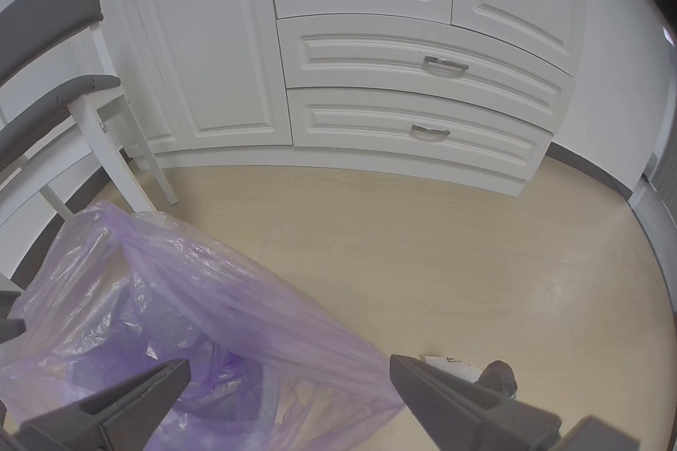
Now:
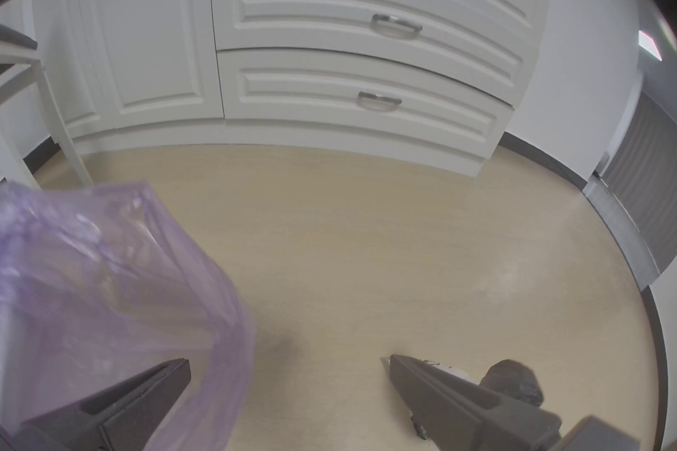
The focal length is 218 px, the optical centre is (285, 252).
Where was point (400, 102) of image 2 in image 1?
[449, 133]
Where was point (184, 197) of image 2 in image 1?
[264, 218]
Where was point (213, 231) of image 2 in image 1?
[293, 250]
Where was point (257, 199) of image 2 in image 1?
[326, 223]
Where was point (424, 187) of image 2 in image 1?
[468, 210]
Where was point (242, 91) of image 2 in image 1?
[309, 123]
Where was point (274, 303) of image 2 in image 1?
[344, 309]
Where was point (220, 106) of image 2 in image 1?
[289, 135]
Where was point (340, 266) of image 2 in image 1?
[394, 283]
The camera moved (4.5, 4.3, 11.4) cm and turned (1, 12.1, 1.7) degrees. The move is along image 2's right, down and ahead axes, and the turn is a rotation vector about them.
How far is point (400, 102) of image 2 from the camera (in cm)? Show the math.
Same point in image 1: (449, 133)
Lens distortion: too large to triangulate
Estimated depth ≈ 43.2 cm
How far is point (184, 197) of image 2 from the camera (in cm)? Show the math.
Same point in image 1: (264, 218)
Lens distortion: too large to triangulate
Estimated depth ≈ 45.1 cm
